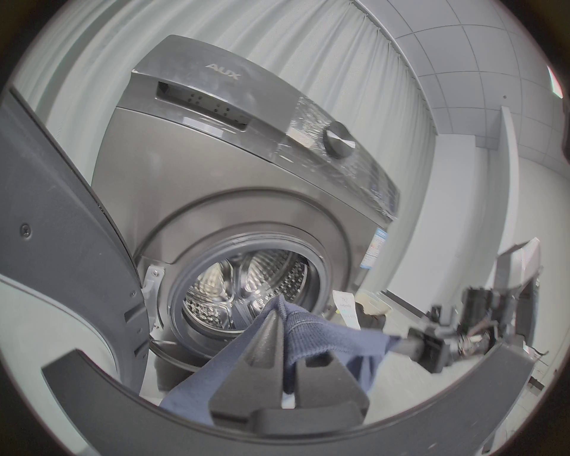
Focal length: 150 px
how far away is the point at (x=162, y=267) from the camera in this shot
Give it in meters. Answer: 0.179 m.
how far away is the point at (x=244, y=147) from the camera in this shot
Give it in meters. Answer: 0.172 m.
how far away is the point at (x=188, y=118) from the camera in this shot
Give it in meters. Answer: 0.135 m.
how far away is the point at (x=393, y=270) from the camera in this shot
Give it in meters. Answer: 1.909 m.
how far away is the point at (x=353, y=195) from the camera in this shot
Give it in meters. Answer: 0.276 m.
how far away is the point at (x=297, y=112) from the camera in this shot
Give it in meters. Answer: 0.184 m.
